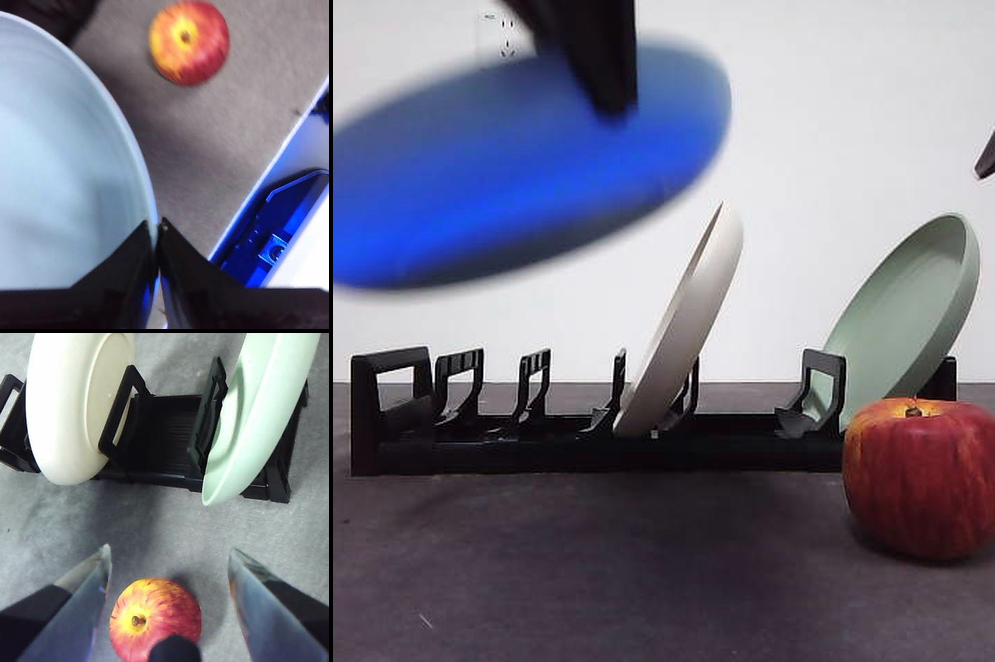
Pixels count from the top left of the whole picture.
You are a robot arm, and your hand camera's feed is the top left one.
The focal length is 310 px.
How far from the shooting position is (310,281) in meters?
0.28

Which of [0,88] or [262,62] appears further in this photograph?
[262,62]

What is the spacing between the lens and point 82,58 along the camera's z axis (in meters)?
0.34

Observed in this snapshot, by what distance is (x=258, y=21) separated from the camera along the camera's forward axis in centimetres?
31.4

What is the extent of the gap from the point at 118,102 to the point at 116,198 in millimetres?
188

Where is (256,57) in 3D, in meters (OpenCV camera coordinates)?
(0.090, -0.105, 0.310)

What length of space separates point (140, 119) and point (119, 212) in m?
0.17

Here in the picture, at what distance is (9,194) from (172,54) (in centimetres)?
16.5

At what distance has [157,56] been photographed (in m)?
0.27

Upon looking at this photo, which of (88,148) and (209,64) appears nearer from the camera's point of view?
(88,148)

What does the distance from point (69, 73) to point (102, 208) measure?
73mm

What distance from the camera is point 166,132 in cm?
31.3

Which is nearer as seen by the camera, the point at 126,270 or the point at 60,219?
the point at 126,270

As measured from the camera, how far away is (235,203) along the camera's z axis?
29.1 cm

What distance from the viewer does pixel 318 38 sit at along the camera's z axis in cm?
30.2

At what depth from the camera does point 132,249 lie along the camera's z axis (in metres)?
0.10

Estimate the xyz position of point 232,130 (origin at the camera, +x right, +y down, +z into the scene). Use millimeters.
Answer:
(65, -32, 302)
